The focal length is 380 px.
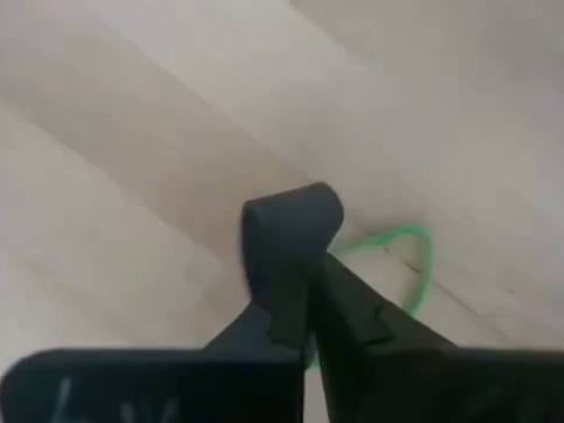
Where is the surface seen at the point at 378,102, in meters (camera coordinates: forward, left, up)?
(0.141, -0.036, 0.040)

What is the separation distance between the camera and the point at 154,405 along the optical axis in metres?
0.037

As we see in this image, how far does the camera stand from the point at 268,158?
5.70 inches

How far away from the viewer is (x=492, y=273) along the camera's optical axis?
0.154m

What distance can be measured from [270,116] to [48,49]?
0.086 meters

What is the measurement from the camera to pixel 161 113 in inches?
5.56

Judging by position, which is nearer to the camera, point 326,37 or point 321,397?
point 326,37

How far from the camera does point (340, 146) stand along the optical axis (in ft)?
0.473

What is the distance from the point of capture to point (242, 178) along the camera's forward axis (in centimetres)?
14.6

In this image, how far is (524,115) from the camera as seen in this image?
0.143 metres

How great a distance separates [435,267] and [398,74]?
0.075 m

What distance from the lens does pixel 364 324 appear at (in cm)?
6.5

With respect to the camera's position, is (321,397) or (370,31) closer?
(370,31)

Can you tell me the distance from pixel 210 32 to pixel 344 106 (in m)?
0.056

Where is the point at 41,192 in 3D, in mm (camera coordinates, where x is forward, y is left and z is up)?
(146, 95, 8)

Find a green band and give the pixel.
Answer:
(409, 264)

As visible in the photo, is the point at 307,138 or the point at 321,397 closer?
the point at 307,138

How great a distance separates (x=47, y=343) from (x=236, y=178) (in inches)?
4.27
